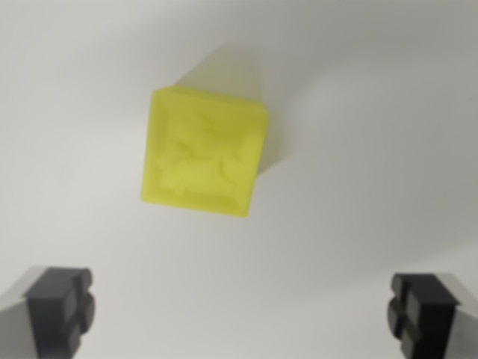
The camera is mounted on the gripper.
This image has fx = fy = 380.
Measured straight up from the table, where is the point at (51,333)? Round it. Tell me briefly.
Measured up from the table, the point at (51,333) is at 15 cm.
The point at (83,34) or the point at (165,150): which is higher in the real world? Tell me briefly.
Of the point at (83,34) and the point at (165,150), the point at (165,150) is higher.
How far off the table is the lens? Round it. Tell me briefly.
The camera is 22 cm above the table.
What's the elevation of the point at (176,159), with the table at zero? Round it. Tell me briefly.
Measured up from the table, the point at (176,159) is at 5 cm.
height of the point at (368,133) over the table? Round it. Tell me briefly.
The point at (368,133) is 0 cm above the table.
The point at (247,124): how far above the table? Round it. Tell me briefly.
The point at (247,124) is 5 cm above the table.
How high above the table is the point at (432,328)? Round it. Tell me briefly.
Relative to the table, the height of the point at (432,328) is 15 cm.
